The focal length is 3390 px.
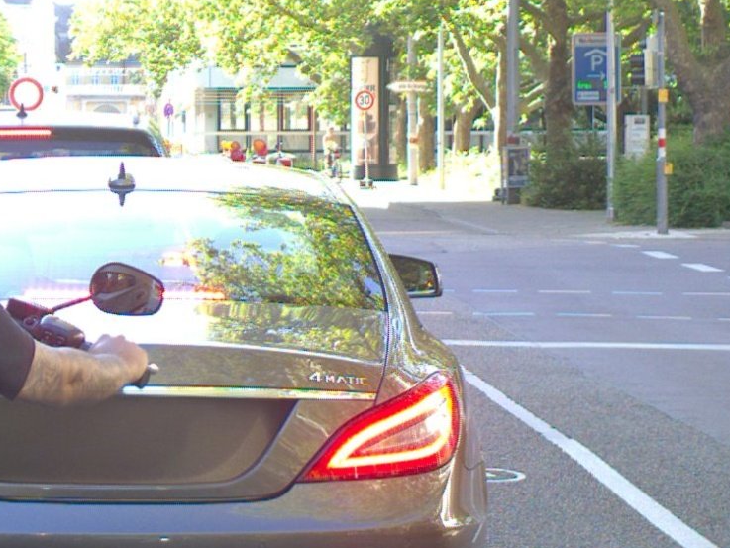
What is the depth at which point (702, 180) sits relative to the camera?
2202 inches

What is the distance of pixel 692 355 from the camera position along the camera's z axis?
78.7 ft

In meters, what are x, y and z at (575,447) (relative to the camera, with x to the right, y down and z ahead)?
(1.02, 0.83, 16.60)

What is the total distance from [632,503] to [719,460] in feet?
6.77

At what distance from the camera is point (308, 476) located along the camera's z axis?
7.97 meters

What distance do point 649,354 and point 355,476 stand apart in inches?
633

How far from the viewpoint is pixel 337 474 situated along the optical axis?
25.1ft

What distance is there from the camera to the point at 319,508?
7972 millimetres

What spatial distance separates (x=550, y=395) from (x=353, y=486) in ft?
39.6

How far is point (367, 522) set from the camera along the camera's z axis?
7957 millimetres

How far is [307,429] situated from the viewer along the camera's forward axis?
26.2ft

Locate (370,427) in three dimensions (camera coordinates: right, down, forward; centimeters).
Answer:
(1, 36, 805)

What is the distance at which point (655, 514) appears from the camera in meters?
13.9

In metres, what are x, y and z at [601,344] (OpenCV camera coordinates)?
(1.72, 0.51, 25.01)

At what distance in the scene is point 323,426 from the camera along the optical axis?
802 centimetres
